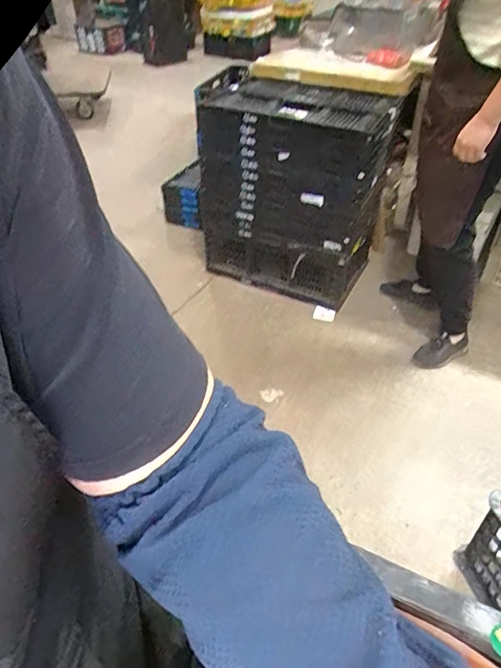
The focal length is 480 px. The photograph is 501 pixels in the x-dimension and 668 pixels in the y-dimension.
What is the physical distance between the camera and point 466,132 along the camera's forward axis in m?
1.316

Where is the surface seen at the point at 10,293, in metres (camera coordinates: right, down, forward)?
(-0.095, -0.016, 0.190)

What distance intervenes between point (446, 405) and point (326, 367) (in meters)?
0.439

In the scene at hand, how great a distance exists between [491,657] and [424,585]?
50 millimetres

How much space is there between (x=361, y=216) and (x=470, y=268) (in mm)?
455

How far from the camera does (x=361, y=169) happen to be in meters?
1.611

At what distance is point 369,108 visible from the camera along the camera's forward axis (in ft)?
5.013

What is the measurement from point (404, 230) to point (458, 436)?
3.190 ft

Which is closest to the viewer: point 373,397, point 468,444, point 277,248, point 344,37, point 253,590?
point 253,590

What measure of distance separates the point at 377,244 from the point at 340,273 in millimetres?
592

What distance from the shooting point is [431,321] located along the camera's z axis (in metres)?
1.858

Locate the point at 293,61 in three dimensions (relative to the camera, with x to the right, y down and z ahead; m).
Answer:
(0.190, -1.207, 2.134)

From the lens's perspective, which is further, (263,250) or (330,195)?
(263,250)

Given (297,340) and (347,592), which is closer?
(347,592)

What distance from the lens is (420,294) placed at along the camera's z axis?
1.958 metres

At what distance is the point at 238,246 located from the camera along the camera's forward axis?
1.991 metres

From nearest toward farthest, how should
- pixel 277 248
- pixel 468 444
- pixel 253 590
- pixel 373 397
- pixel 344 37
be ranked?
1. pixel 253 590
2. pixel 468 444
3. pixel 373 397
4. pixel 277 248
5. pixel 344 37

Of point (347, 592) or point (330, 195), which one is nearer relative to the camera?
point (347, 592)

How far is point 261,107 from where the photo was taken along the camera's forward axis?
1.667m

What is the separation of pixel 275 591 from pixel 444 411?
1.516 meters

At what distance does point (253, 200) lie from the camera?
1.830 m

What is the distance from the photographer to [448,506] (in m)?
1.317

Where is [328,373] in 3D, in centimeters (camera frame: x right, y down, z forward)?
(29.1, 14.7, 179.5)
